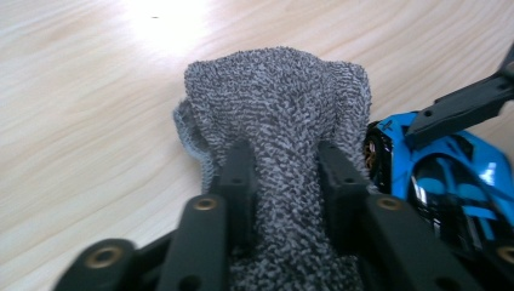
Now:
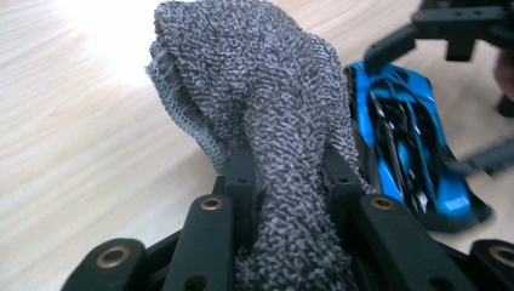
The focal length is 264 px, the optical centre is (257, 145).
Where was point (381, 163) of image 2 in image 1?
out of view
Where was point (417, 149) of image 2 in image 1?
moved
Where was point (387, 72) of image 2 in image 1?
[441, 143]
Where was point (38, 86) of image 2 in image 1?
out of view
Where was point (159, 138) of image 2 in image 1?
[77, 239]
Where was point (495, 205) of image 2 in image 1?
out of view
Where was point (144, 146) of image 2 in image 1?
[52, 252]
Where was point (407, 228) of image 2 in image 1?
on the gripper
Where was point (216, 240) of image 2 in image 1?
on the gripper
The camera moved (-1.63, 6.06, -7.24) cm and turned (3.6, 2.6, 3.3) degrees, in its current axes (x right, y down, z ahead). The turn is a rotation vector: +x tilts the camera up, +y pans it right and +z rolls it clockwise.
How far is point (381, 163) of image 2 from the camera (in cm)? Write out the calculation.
In image 1: out of view, so can't triangulate
Depth by eye: about 15.9 cm
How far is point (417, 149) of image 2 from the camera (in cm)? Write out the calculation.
In image 1: it moved, so can't triangulate
Depth by eye: about 16.1 cm
